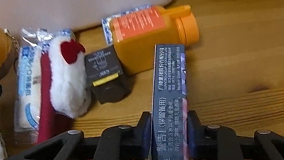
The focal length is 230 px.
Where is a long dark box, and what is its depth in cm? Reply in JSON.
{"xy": [170, 92], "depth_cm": 13.6}
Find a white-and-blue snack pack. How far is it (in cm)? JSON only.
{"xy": [26, 92], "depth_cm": 19.6}
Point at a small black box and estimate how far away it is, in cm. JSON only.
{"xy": [107, 78], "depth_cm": 18.8}
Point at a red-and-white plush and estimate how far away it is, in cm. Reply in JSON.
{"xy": [63, 82], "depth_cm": 17.3}
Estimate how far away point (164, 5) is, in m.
0.287
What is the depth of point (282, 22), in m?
0.264
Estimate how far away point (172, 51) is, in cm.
15.7
